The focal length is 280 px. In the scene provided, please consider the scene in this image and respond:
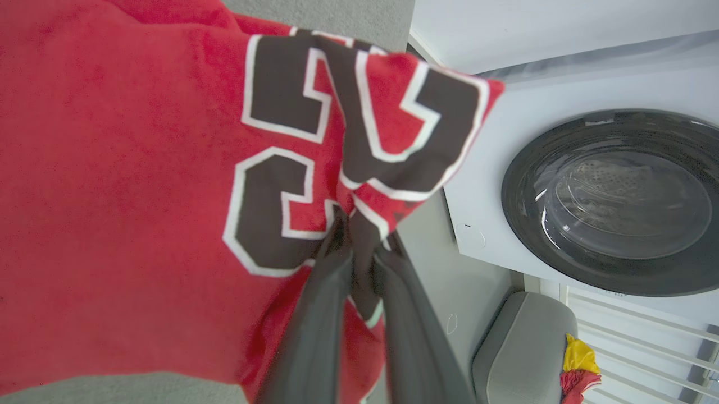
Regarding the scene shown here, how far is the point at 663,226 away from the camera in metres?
0.515

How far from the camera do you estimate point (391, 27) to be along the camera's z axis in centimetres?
22.1

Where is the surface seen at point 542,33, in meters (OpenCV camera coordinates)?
(0.380, -0.339, 0.545)

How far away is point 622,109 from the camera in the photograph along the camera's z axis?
43.0cm

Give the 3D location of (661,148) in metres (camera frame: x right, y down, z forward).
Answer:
(0.498, -0.083, 0.422)

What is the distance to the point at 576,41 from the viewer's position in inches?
19.80

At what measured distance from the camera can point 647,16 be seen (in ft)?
1.349

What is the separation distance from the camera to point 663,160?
43.5 cm

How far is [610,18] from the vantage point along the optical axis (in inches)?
18.02

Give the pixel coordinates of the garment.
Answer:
[124,185]

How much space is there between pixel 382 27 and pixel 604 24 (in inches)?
20.89

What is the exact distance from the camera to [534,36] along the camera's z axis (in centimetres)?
55.8
